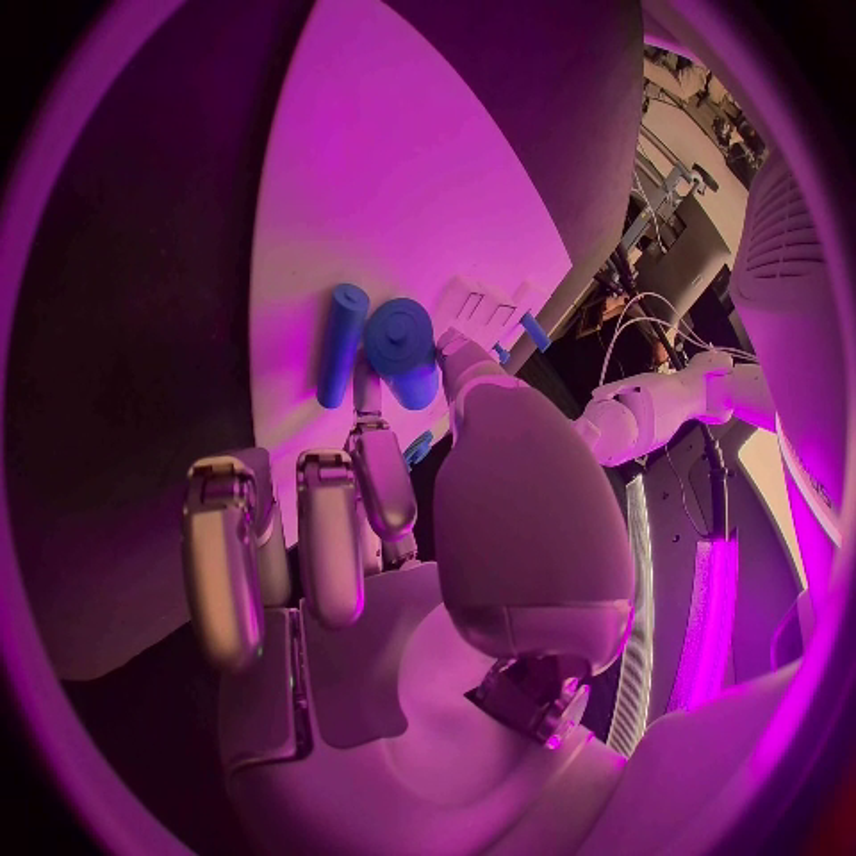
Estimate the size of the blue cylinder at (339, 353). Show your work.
True size ≈ 5.0 cm
Edges: (329, 409), (353, 286)
Size in the image = √((353 − 329)² + (409 − 286)²) = 125 px
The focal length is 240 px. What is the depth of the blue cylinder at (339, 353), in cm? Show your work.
Depth = focal length × true size / size in the image = 240 × 5.0 / 125 = 9.6 cm
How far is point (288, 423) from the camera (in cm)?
11.8
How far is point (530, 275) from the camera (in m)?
0.207
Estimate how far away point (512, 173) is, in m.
0.093
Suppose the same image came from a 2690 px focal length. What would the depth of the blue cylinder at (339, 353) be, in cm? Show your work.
Depth = focal length × true size / size in the image = 2690 × 5.0 / 125 = 107.6 cm
